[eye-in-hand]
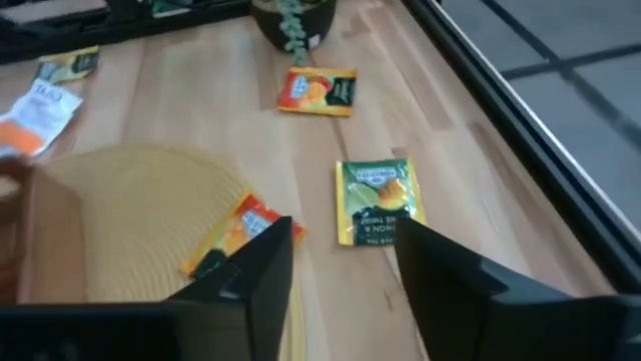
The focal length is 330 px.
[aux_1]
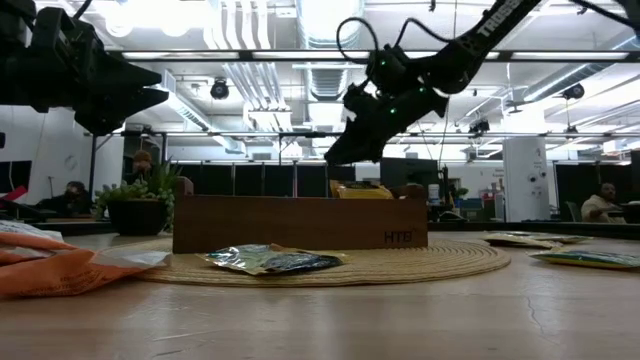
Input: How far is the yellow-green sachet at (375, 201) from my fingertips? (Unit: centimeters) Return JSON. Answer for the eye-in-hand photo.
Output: {"estimate_cm": 15.0}
